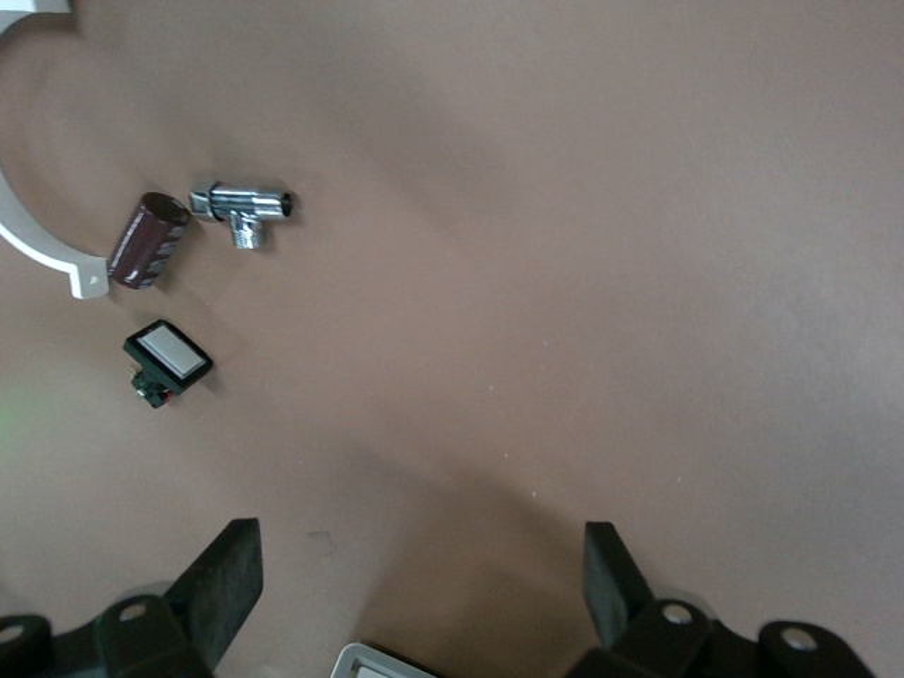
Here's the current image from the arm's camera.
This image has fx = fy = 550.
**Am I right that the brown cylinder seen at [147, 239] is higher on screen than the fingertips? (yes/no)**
Yes.

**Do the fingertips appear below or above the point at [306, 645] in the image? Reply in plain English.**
The fingertips appear above the point at [306, 645] in the image.

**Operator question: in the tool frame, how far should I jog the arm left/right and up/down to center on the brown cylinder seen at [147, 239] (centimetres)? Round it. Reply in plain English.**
To center the brown cylinder seen at [147, 239] on the tool axis, the gripper moves 18 centimetres left and 11 centimetres up.

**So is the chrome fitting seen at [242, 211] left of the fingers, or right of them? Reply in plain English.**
Relative to the gripper, the chrome fitting seen at [242, 211] is on the left.

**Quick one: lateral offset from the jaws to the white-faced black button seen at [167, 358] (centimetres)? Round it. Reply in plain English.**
The lateral move that lines the hand up with the white-faced black button seen at [167, 358] is 19 centimetres left.

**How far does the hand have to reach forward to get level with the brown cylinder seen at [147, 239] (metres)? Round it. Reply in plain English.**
In the pointing direction, the distance still to close between the jaws and the brown cylinder seen at [147, 239] is 0.19 metres.

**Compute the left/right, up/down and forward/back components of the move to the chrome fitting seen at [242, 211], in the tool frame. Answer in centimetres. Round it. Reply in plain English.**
In the end effector's own frame, reaching the chrome fitting seen at [242, 211] takes a move of 12 centimetres left, 13 centimetres up and 17 centimetres forward.

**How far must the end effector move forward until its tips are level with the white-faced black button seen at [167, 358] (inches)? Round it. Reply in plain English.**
The gripper's remaining advance to be level with the white-faced black button seen at [167, 358] is 8 inches.

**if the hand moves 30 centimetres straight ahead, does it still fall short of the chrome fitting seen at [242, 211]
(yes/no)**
no

